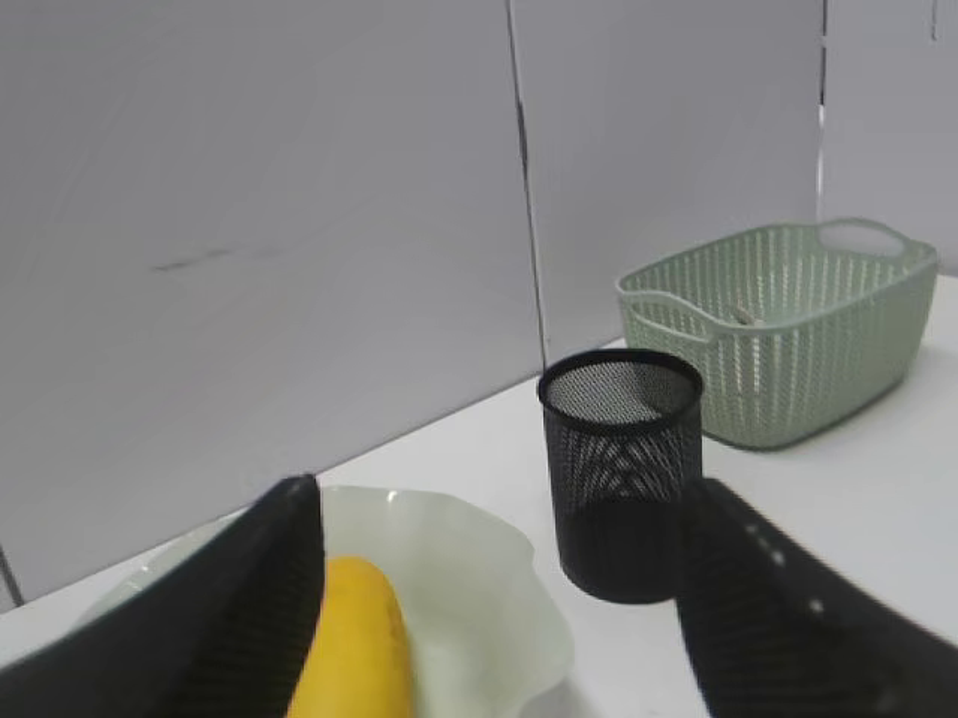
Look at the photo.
To get my fingers lined up with the mango at pixel x=352, y=643, which way and how far do I move sideways? Report lengths in cm.
=> 5.3cm left.
In the camera's picture, would you move the gripper up or down to point at the mango at pixel x=352, y=643?
=> Down.
Horizontal alignment with the pen holder at pixel x=617, y=473 requires moving which way, left or right?
=> Right.
How far are the pincers' tips from the plate at pixel x=488, y=576? Report lengths in cm.
=> Approx. 22.6cm.
Still short of the mango at pixel x=352, y=643 after the jaws advance 30cm straight ahead? Yes or no?
=> No.
How far ahead of the fingertips is the pen holder at pixel x=617, y=473, measured along the gripper's pointing direction? Report lengths in cm.
=> Approx. 19.3cm.
